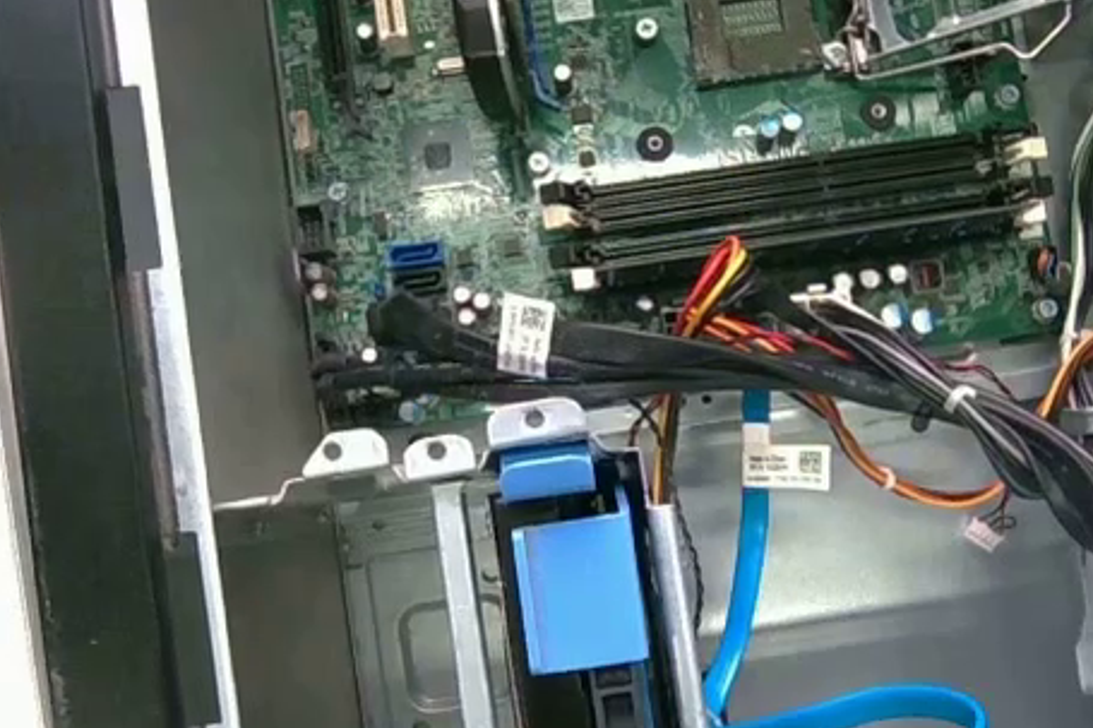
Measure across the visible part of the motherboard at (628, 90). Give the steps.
Actual size ≈ 24.6 cm
Endpoints: (283, 96), (1021, 84)
Size in pixels = √((1021 − 283)² + (96 − 84)²) = 738 px
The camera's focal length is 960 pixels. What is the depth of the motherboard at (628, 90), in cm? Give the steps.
Depth = focal length × actual size ÷ size in pixels = 960 × 24.6 ÷ 738 = 32.0 cm
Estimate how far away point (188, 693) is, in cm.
15.5
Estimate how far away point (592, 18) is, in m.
0.318
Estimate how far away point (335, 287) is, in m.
0.310
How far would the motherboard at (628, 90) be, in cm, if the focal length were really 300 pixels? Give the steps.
Depth = focal length × actual size ÷ size in pixels = 300 × 24.6 ÷ 738 = 10.0 cm
